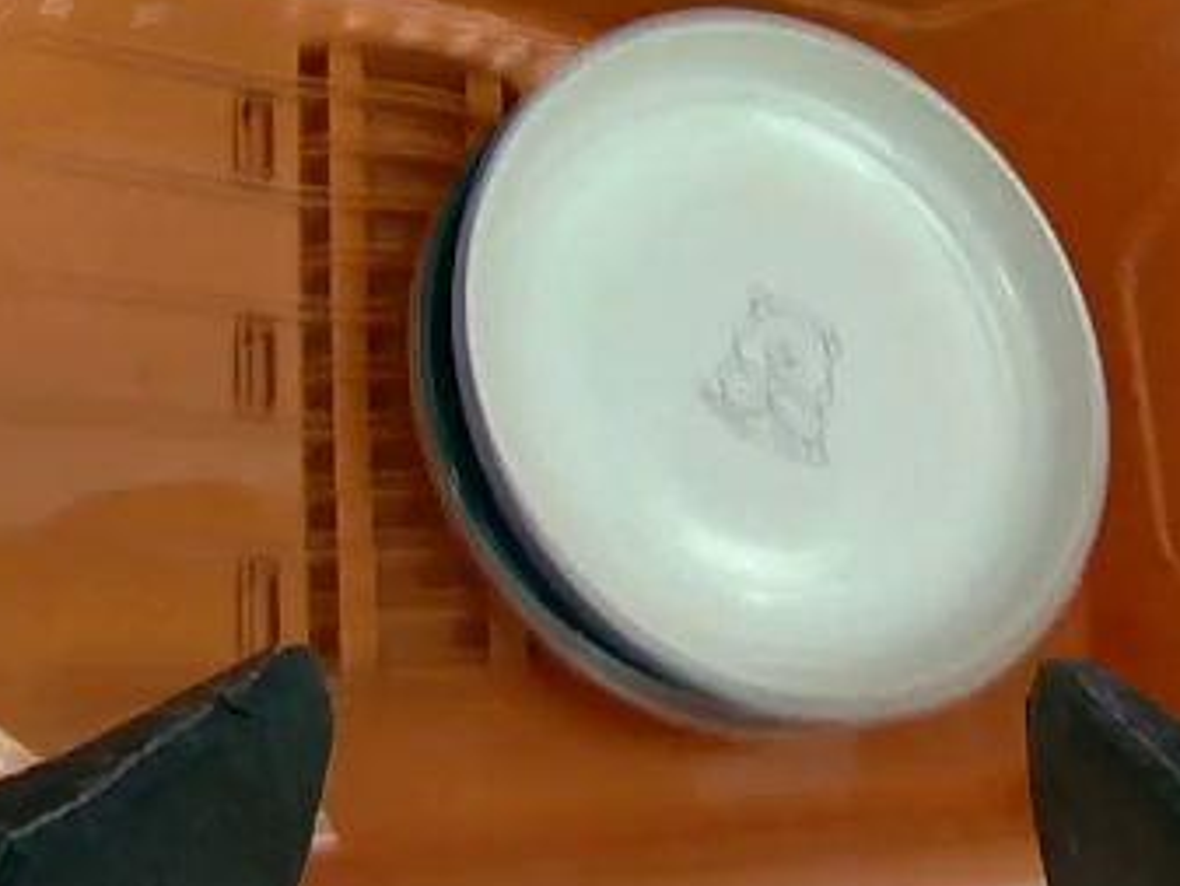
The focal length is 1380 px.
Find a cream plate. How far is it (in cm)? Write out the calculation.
Pixel: (782, 376)
Edge pixels: (613, 40), (944, 701)
Apparent size = sqrt((944 - 613)**2 + (701 - 40)**2) = 739 px
Real size ~ 19.3 cm
Depth = focal length * real size / apparent size = 1380 * 19.3 / 739 = 36.0 cm
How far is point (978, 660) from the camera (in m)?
0.37
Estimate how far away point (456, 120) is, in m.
0.39
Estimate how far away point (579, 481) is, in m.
0.34
